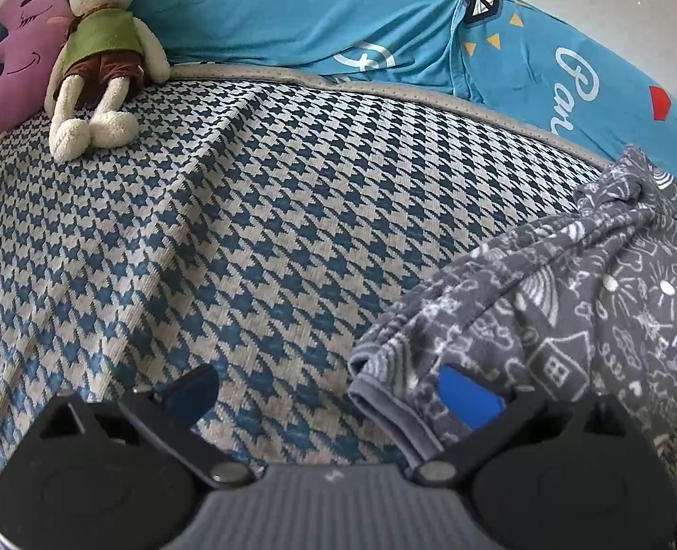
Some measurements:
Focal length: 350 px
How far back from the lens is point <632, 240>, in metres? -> approximately 0.221 m
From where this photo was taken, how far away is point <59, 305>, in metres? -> approximately 0.174 m
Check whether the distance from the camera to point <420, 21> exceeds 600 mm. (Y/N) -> N
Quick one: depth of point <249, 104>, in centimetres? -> approximately 32.0 cm
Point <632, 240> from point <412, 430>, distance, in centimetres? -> approximately 25.1 cm
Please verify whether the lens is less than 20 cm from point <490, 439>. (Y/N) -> Y
